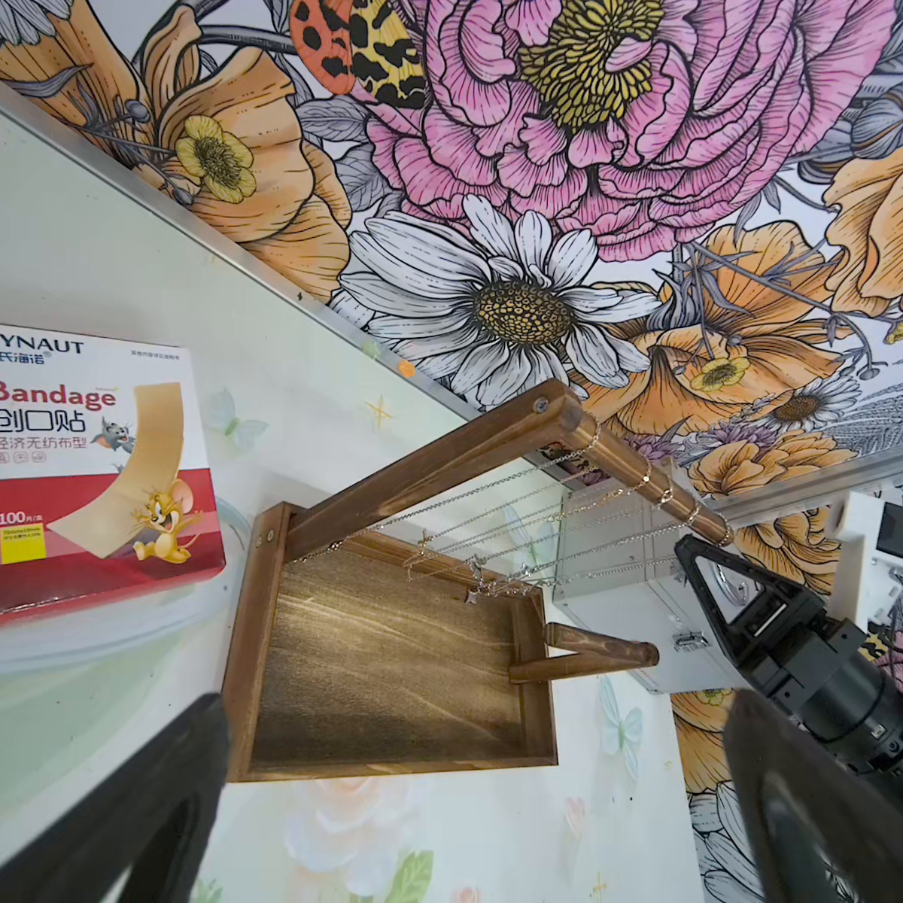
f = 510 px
From the camera's view, does the gripper sit left or right of the jewelry display stand at <376, 679>?
Answer:
right
Direction check: does moving the jewelry display stand at <376, 679> to the bandage box at <86, 512> mean going left or right in the image?
Answer:
left
Relative to the camera, is the bandage box at <86, 512> closer or farther than the jewelry display stand at <376, 679>?
Answer:
closer
Picture-wise, does getting the jewelry display stand at <376, 679> to the bandage box at <86, 512> require moving it down or up?
Answer:
up
